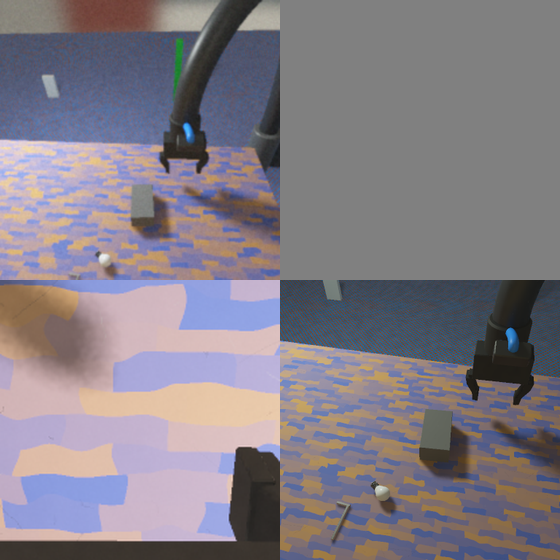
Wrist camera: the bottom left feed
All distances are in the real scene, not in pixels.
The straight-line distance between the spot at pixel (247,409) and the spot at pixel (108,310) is 2.3 inches.
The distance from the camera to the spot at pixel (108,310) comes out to 7.9 inches.
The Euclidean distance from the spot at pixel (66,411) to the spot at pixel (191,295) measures 2.2 inches.
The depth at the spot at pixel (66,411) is 8.4 inches.
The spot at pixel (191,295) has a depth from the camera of 7.9 inches.
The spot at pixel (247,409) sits 8.5 inches from the camera.
